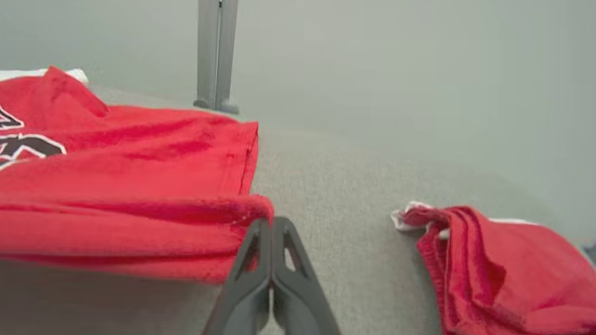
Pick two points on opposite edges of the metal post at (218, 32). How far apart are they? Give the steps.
Real size ≈ 7.5 cm
Edges: (198, 32), (235, 32)
Size in pixels = 235 - 198 = 37 px
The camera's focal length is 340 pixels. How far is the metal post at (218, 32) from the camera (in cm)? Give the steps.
Distance from the camera = focal length × real size / size in pixels = 340 × 7.5 / 37 = 68.9 cm
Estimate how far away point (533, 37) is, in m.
0.588
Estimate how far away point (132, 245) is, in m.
0.123
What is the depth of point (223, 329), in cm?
6.6
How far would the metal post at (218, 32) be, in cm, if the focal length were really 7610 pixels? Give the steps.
Distance from the camera = focal length × real size / size in pixels = 7610 × 7.5 / 37 = 1542.6 cm
